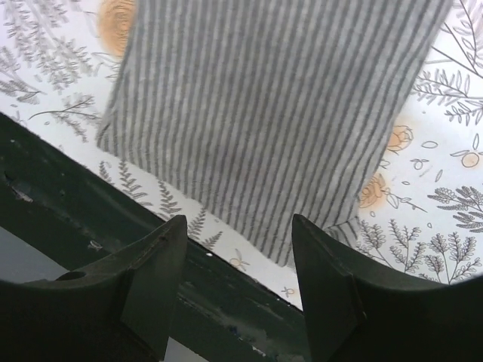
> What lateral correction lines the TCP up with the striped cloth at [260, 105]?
right 0.013 metres
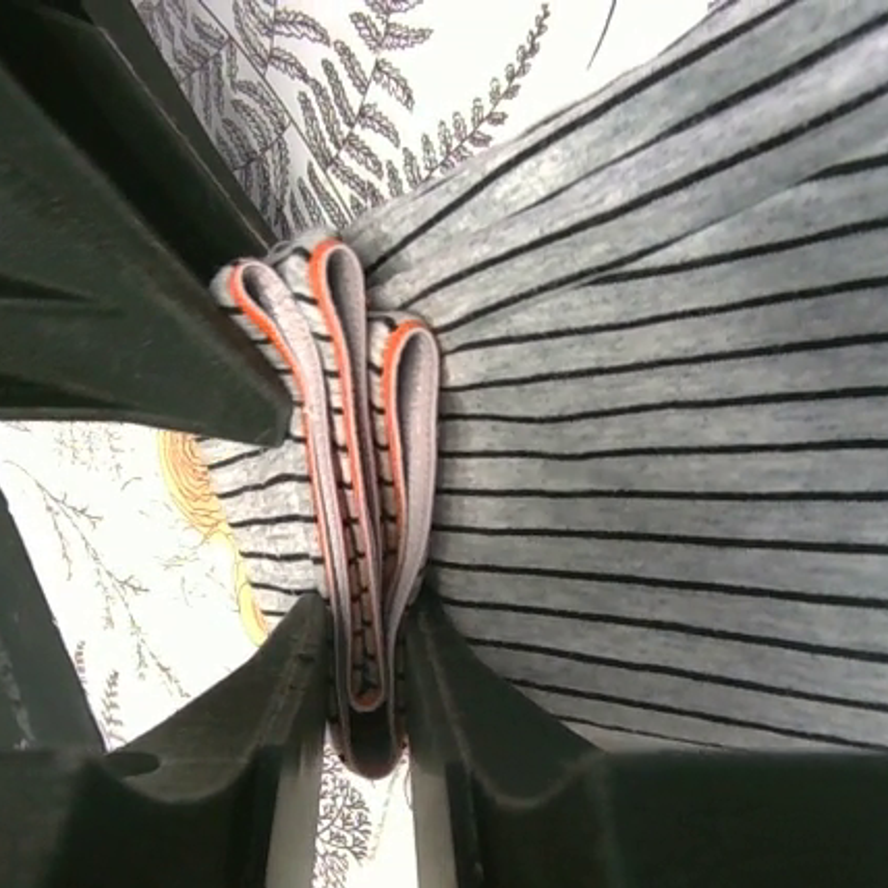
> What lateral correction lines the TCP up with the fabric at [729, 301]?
right 0.046 metres
